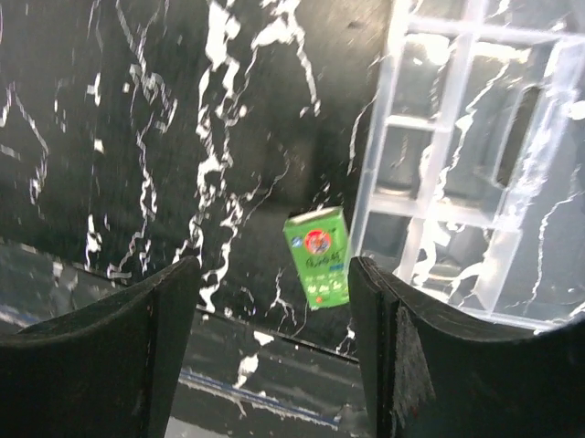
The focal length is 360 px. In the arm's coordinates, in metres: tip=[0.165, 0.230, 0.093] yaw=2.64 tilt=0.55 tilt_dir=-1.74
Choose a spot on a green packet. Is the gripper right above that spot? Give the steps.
Green packet: pixel (315, 234)
Spot straight below the gripper: (302, 204)
Offset right in the image ≈ 0.011 m
Offset up in the image ≈ -0.012 m
Image right, in the arm's axes = (cos(yaw), sin(yaw)) = (cos(2.64), sin(2.64)) = (-0.877, 0.481)
Image up, in the arm's axes = (-sin(yaw), cos(yaw)) = (-0.481, -0.877)
Move = offset right × image right + offset up × image up = 0.011 × (-0.877, 0.481) + (-0.012) × (-0.481, -0.877) = (-0.004, 0.016) m
New position = tip + move = (0.165, 0.230) + (-0.004, 0.016) = (0.161, 0.246) m
Length of the move = √((-0.004)² + 0.016²) = 0.016 m
Lined up (within 0.02 m)? 0.016 < 0.02, so yes
